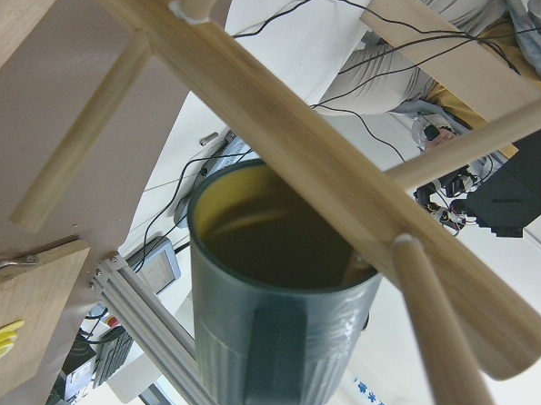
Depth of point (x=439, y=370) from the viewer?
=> 82 millimetres
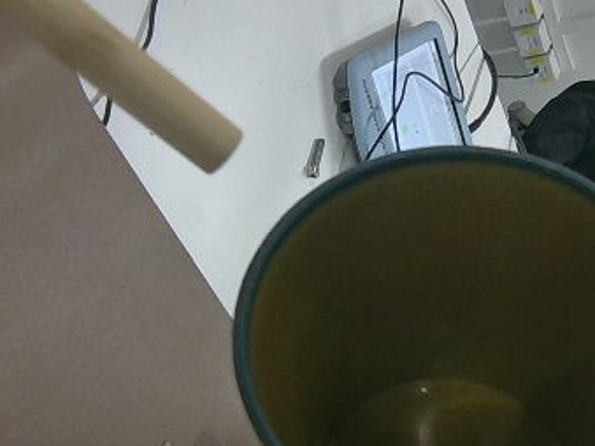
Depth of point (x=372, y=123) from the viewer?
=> 812 millimetres
